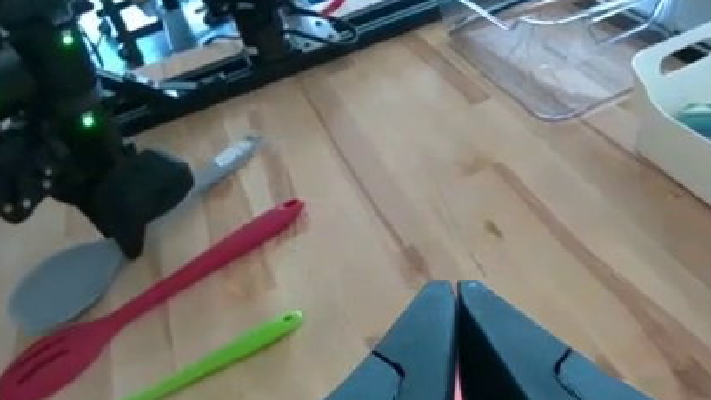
Is the spoon seen at x=68, y=279 set back farther from the camera than the spot at pixel x=551, y=376?
A: Yes
B: No
A
In terms of distance to the camera, which is greater: the spot at pixel x=383, y=383 or the handle seen at x=232, y=164?
A: the handle seen at x=232, y=164
B: the spot at pixel x=383, y=383
A
Quick one: the spot at pixel x=673, y=18 nearer the lens than the spot at pixel x=383, y=353?
A: No
B: Yes
A
From the camera's point of view, is the spot at pixel x=19, y=331 more than 30 cm away?
A: No
B: Yes
B
